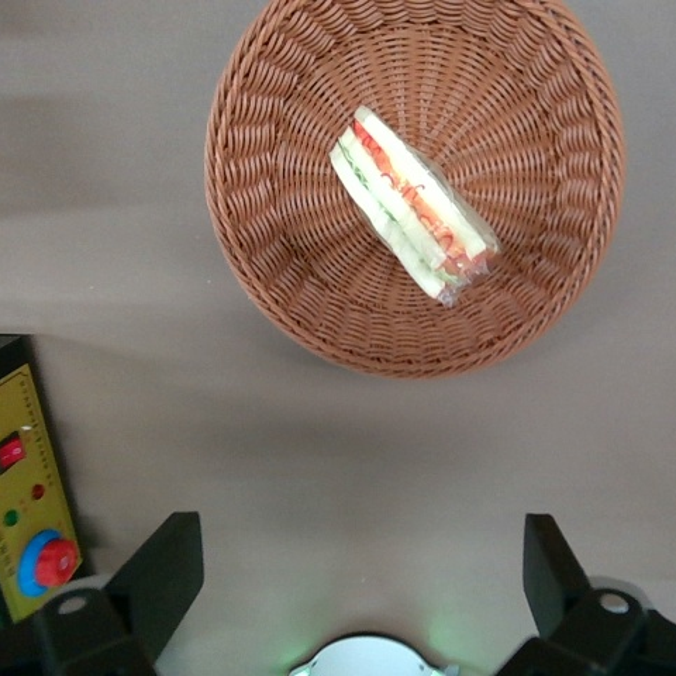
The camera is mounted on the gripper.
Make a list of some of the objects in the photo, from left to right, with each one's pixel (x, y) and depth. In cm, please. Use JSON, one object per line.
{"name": "white round object", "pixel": [99, 580], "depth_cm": 58.7}
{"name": "wrapped sandwich", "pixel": [437, 238], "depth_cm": 33.2}
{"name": "brown wicker basket", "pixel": [516, 103], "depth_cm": 39.5}

